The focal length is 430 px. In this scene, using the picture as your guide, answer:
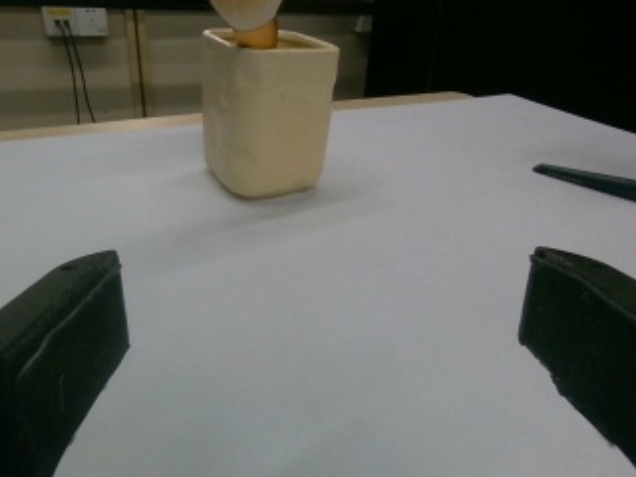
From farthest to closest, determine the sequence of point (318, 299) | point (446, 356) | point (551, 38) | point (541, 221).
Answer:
1. point (551, 38)
2. point (541, 221)
3. point (318, 299)
4. point (446, 356)

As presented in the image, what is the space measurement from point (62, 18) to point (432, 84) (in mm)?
1189

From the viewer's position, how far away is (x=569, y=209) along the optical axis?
382 mm

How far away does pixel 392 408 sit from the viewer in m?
0.188

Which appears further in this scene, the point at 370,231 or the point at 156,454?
the point at 370,231

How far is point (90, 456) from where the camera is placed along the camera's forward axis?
0.494 feet

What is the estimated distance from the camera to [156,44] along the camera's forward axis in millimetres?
1358

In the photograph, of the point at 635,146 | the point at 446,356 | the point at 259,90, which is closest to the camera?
the point at 446,356

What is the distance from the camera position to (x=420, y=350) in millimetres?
219

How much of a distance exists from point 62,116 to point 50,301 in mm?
1468

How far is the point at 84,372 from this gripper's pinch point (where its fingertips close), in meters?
0.060

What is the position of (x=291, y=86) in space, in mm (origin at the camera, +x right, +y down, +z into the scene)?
(-18, -102, 287)

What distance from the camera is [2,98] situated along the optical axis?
1.144 m

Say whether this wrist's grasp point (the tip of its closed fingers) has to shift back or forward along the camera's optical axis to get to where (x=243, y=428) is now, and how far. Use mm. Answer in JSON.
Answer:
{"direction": "forward", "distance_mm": 56}

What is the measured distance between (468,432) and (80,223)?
253mm

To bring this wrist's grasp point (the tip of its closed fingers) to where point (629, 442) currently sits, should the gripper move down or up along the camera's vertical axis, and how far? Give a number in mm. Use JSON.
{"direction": "down", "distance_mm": 25}

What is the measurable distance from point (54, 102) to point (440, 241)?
134.5 cm

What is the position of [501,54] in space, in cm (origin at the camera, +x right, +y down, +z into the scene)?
(53.4, -53.8, 130.5)

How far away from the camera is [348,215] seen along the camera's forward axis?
0.327 meters

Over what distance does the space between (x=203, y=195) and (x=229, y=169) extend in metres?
0.031

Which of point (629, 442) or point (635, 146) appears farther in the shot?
point (635, 146)

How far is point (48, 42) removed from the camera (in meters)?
1.151

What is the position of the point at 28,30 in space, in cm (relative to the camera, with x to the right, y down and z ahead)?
(-79.2, -57.0, 110.9)

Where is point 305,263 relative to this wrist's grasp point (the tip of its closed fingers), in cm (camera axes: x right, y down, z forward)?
(-0.8, 0.8, 15.4)

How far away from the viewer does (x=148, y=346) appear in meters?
0.197

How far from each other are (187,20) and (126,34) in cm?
21.1

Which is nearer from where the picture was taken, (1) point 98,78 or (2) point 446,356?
(2) point 446,356
